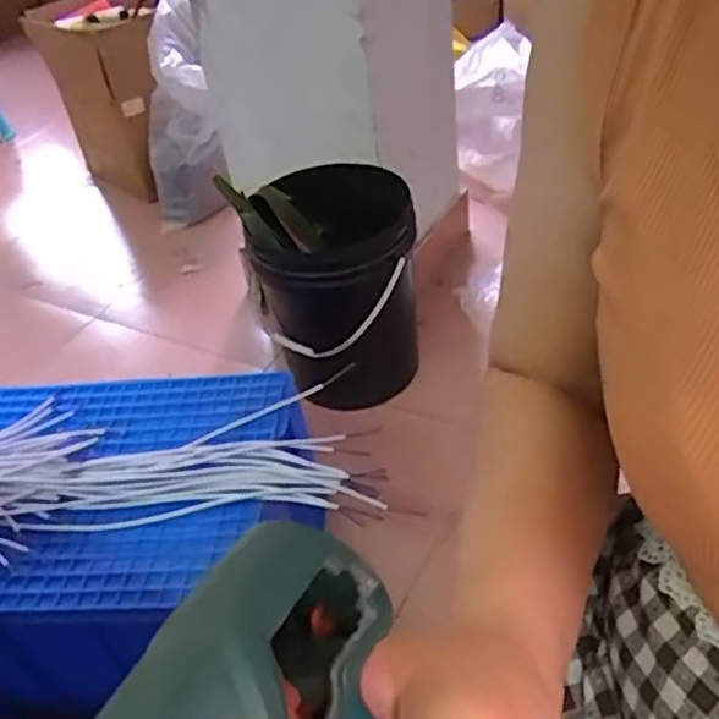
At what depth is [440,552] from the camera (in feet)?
3.667

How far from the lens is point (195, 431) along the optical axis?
1.022 meters

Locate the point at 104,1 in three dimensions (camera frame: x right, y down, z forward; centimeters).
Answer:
(-70.7, -99.1, 203.6)

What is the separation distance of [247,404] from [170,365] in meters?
0.790

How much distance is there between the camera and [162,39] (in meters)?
1.820

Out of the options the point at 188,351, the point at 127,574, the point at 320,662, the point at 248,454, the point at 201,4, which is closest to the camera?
the point at 320,662

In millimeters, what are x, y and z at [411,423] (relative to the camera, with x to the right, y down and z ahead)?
(120, 148, 1689)

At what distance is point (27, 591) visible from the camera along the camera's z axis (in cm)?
86.6

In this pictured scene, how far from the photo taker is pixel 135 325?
1790mm

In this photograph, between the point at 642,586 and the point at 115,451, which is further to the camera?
the point at 115,451

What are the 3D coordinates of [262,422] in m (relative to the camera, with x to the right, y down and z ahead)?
(-0.135, 0.087, 1.020)

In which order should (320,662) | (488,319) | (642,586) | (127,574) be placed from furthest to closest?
(488,319)
(127,574)
(642,586)
(320,662)

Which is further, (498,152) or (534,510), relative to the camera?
(498,152)

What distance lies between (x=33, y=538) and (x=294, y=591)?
0.863 meters

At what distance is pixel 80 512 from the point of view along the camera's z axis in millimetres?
935

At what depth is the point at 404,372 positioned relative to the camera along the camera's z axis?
1.455 m

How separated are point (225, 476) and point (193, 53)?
1327mm

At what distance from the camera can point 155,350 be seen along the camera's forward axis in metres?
1.779

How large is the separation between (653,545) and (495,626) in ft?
0.460

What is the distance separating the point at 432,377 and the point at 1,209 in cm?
170.2

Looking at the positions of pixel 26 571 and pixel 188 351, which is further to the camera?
pixel 188 351

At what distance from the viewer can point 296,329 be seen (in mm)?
1320
